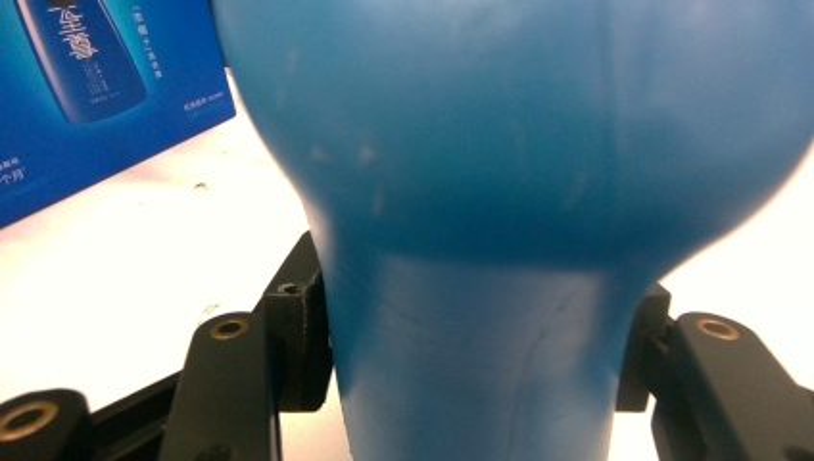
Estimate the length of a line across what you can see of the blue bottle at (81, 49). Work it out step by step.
True size ≈ 6.0 cm
Edge pixels: (41, 69), (118, 33)
Size in the image = √((118 − 41)² + (69 − 33)²) = 85 px
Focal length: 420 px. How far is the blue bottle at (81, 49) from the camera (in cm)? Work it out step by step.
Distance = focal length × true size ÷ size in the image = 420 × 6.0 ÷ 85 = 29.6 cm
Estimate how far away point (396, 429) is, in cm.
7.3
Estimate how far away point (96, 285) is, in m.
0.23
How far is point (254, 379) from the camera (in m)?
0.06
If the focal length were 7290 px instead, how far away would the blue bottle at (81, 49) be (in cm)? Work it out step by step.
Distance = focal length × true size ÷ size in the image = 7290 × 6.0 ÷ 85 = 514.6 cm
